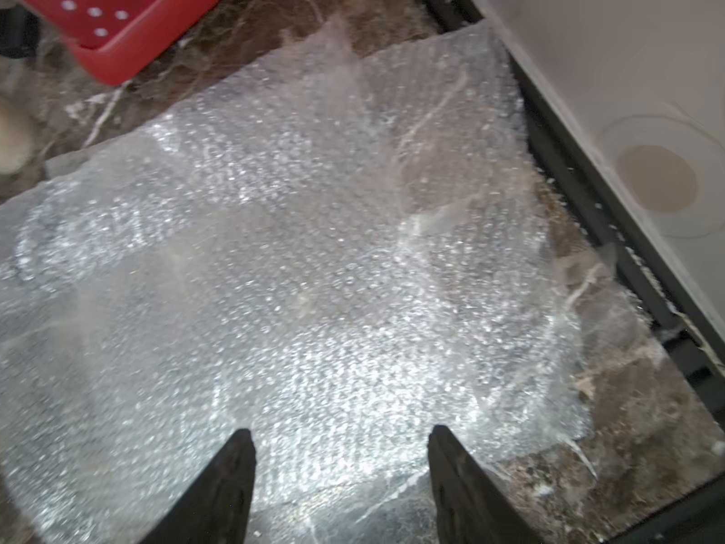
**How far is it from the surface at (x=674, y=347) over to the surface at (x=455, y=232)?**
Around 18.7 centimeters.

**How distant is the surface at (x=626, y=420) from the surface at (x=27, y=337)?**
Around 51.0 centimeters.

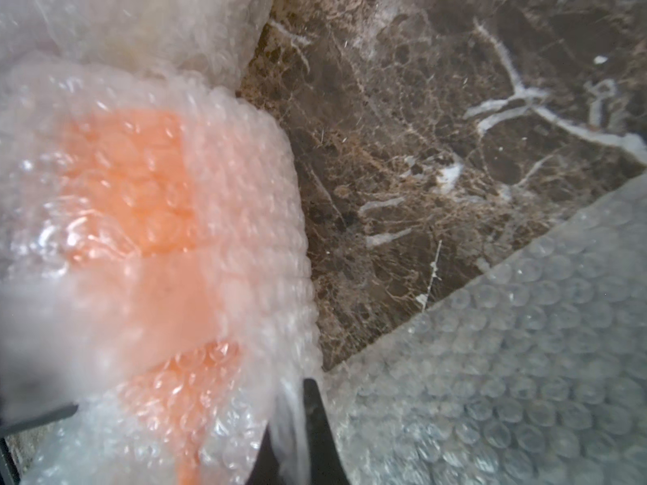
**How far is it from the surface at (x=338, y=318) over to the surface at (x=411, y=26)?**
Around 15.4 centimeters.

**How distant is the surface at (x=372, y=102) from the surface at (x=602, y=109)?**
Around 10.0 centimeters.

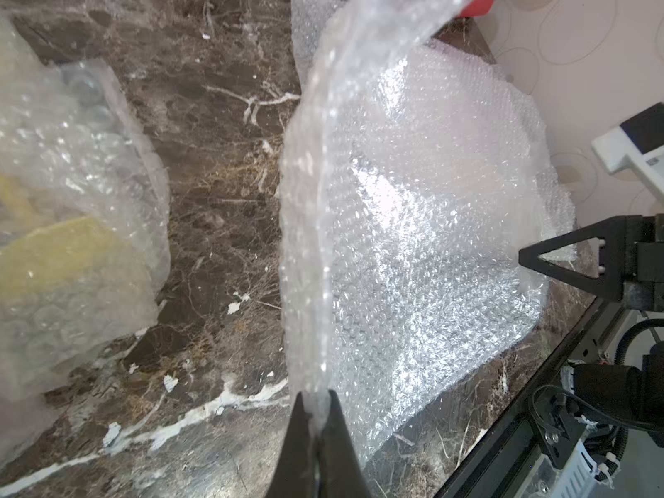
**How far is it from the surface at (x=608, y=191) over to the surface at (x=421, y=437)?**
Around 56.3 centimeters.

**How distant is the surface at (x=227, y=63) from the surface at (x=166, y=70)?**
Around 5.9 centimeters.

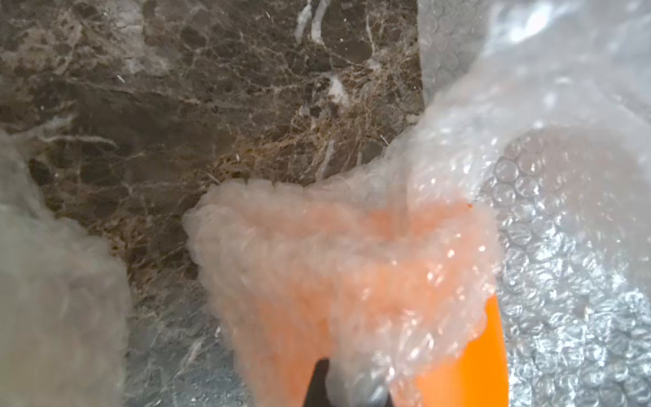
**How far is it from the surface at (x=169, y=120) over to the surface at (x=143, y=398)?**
Around 10.4 centimeters.

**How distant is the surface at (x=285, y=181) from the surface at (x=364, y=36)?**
Around 8.1 centimeters.

